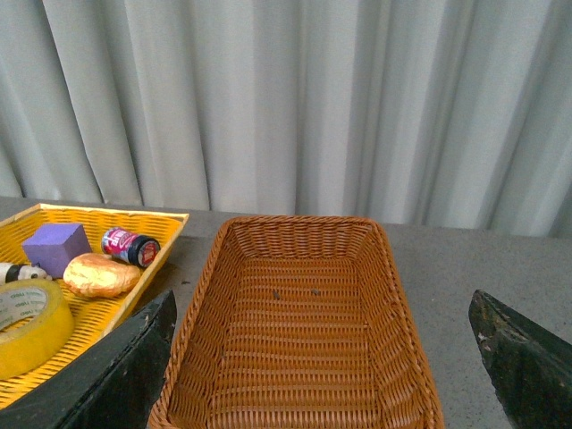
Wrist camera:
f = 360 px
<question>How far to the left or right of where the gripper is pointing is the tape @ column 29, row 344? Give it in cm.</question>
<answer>Best guess: 27.9 centimeters to the left.</answer>
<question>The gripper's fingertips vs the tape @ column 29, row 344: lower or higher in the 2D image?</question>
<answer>In the 2D image, the gripper's fingertips appear higher than the tape @ column 29, row 344.</answer>
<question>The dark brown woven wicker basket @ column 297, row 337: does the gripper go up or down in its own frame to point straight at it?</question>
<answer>To aim directly at the dark brown woven wicker basket @ column 297, row 337, the end effector must shift, in its own frame, down.</answer>
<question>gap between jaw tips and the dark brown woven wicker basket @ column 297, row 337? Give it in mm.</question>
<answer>Around 332 millimeters to the dark brown woven wicker basket @ column 297, row 337.</answer>
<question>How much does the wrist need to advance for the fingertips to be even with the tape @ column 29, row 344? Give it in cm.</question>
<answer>Close to 17.7 centimeters.</answer>
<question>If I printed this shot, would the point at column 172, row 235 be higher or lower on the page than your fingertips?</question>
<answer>In the shot, the point at column 172, row 235 appears higher than the fingertips.</answer>
